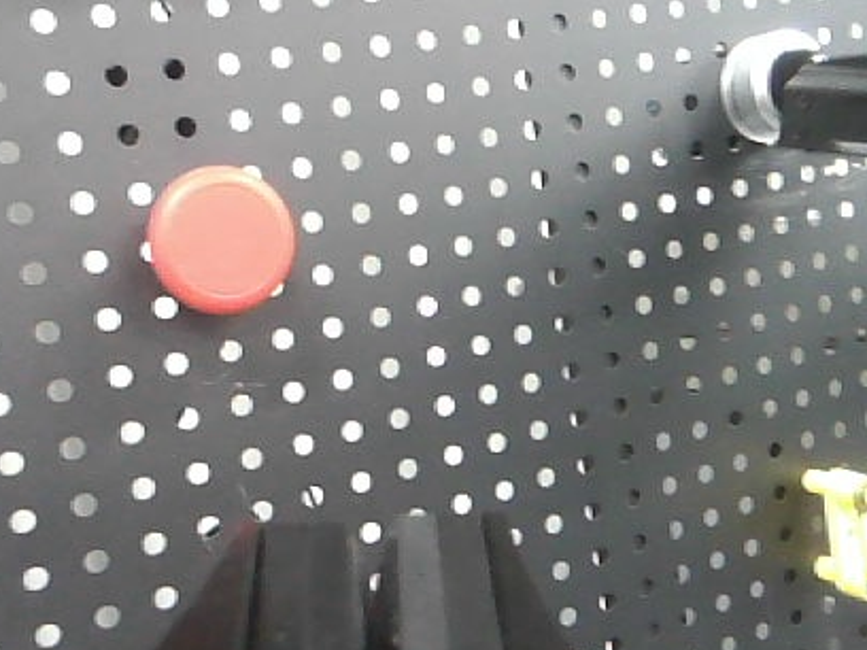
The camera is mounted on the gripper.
- Should a rope on the red button located at x=219, y=230 be pulled leftwards to centre it in the frame?
A: no B: yes
- A
- Should someone behind the camera, looking the same way, grab the red button located at x=219, y=230 with their right or left hand to avoid reaching across their body?
A: left B: right
- A
